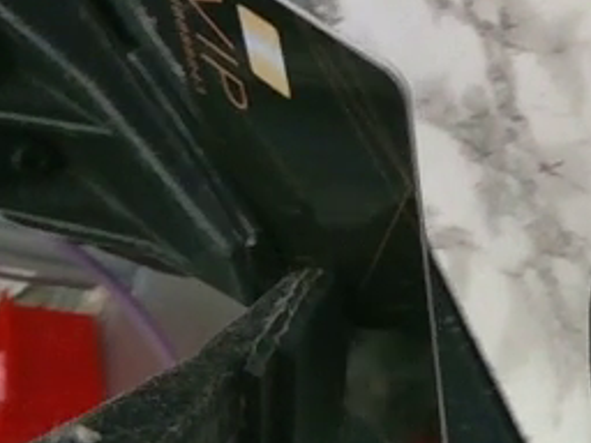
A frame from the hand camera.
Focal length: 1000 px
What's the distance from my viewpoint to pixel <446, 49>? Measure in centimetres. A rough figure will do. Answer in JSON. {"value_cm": 49}
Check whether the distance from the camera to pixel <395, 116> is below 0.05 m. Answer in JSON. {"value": false}
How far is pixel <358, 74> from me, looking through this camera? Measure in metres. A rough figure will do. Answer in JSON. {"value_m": 0.12}
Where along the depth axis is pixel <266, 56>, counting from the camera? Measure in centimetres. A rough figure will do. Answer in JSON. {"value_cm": 13}
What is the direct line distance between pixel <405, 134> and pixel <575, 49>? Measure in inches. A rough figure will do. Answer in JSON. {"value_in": 12}
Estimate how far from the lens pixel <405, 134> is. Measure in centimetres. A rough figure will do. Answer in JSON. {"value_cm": 11}
